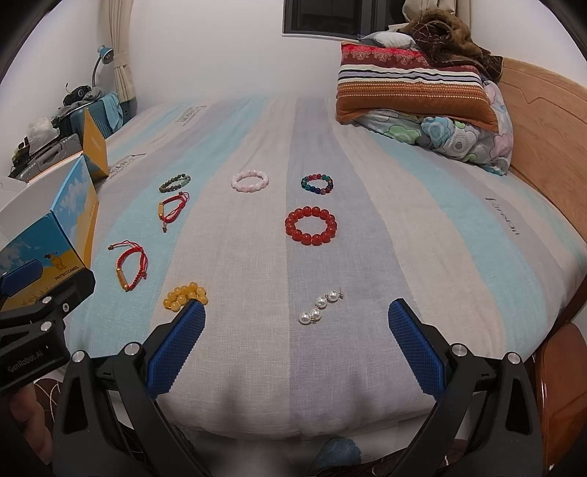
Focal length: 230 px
> How far do you reckon the spot at 407,408 is from the spot at 312,110 in inches?
43.5 inches.
> Please determine how far apart the spot at 256,163 and the spot at 290,69 are. Give it in inches.
35.9 inches.
> Please estimate how far the spot at 343,361 lies from the spot at 317,61. Give it in inches.
51.9 inches.
> What distance separates the spot at 407,408 from the camera in inches?
5.8 inches.
> The spot at 317,61 is further than the spot at 256,163 by how much in inches?
18.3 inches.
> Of the spot at 290,69 and the spot at 343,361, which lies nearer to the camera?
The spot at 343,361.
